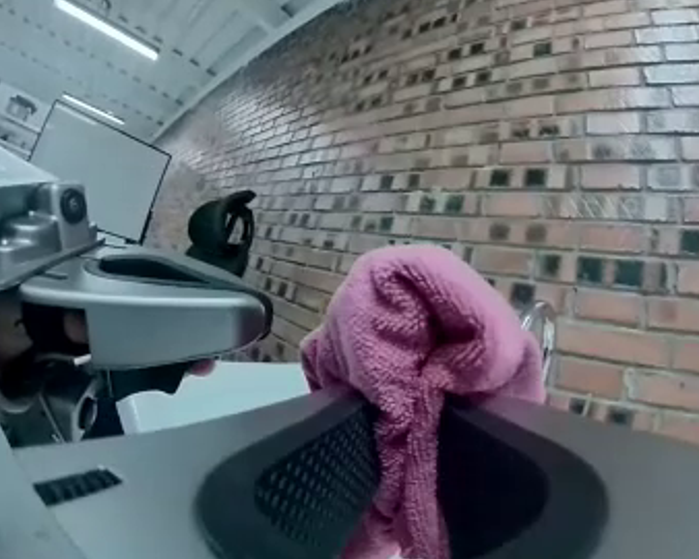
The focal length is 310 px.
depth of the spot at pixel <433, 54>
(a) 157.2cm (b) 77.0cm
b
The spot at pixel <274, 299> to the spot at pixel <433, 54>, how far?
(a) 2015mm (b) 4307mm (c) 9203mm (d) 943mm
d
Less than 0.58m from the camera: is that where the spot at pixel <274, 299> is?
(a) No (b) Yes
a
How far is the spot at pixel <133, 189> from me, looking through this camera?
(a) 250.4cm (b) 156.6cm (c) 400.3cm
a
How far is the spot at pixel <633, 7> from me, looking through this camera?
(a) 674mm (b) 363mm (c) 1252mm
b
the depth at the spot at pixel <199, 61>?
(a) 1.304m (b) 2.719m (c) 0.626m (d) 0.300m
b
